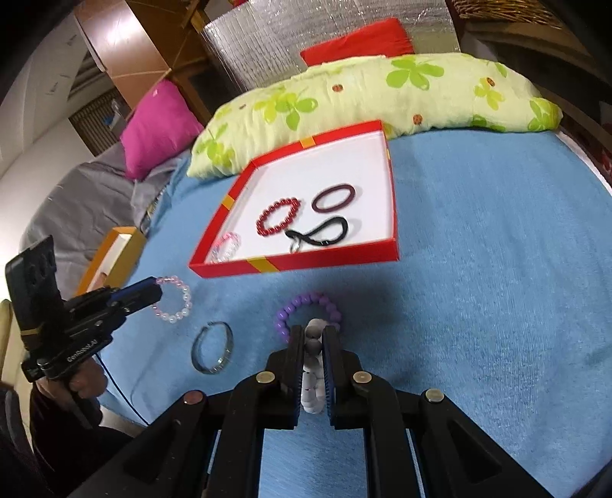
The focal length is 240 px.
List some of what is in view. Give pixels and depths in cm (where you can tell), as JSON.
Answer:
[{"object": "metal bangle", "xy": [212, 346]}, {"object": "blue cloth", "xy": [477, 287], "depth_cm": 15.6}, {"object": "pink bracelet", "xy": [174, 301]}]

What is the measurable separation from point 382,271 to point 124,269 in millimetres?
633

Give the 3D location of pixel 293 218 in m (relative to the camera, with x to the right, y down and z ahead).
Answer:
(-0.020, -0.065, 0.293)

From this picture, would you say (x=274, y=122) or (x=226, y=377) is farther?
(x=274, y=122)

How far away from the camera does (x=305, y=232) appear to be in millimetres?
269

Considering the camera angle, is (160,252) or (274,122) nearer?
(274,122)

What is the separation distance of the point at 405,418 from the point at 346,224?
199 millimetres

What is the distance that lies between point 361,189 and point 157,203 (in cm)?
69.7

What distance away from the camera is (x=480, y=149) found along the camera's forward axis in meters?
0.244

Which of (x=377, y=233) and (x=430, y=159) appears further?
(x=430, y=159)

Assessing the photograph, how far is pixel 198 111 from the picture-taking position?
2.437ft

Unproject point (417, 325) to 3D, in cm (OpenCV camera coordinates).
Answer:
(8.2, 4.2, 16.3)

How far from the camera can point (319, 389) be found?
113 mm

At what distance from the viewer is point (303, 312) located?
0.212m

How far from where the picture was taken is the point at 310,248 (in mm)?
252

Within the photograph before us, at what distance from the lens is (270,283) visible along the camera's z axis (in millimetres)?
251

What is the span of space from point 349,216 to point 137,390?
39.1 cm

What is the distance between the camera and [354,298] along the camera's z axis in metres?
0.200
